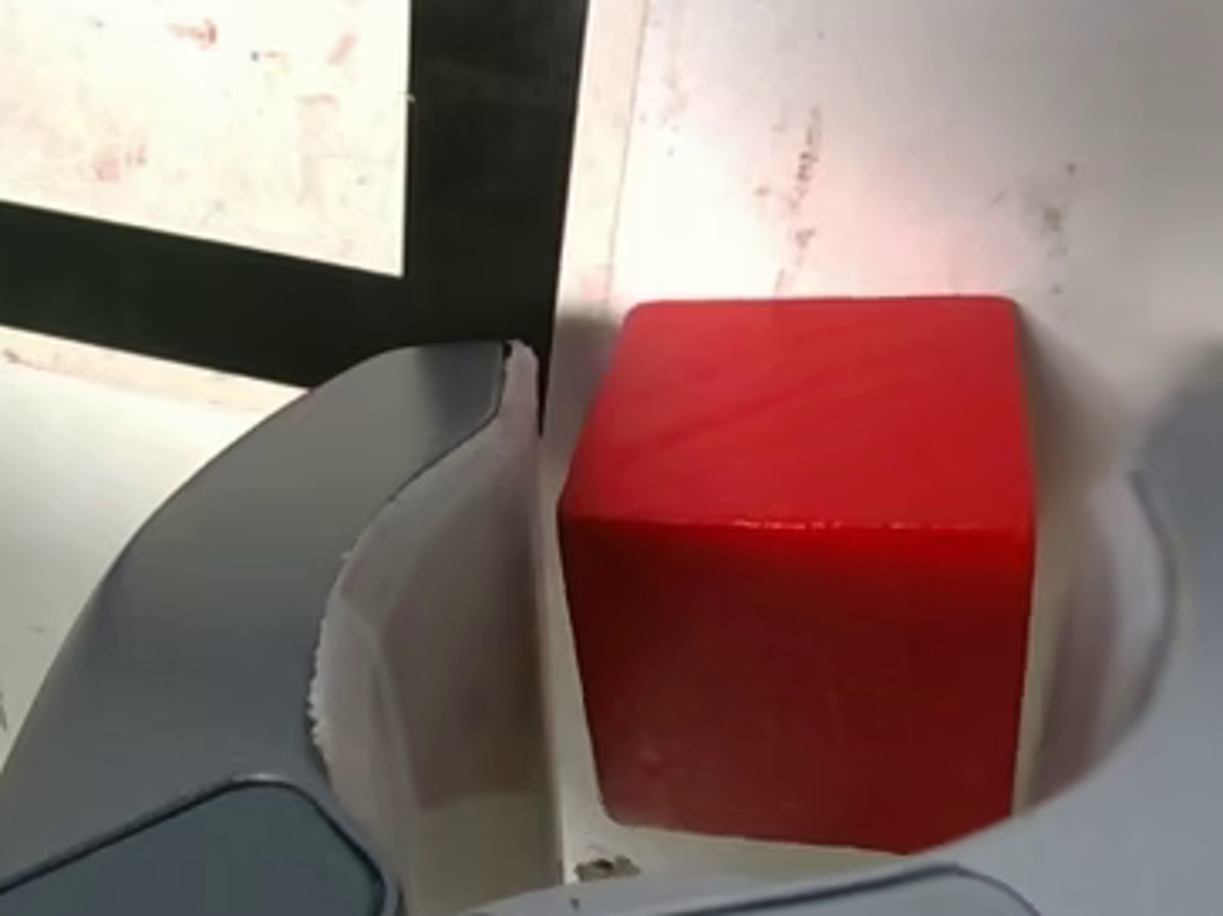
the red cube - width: 39 millimetres.
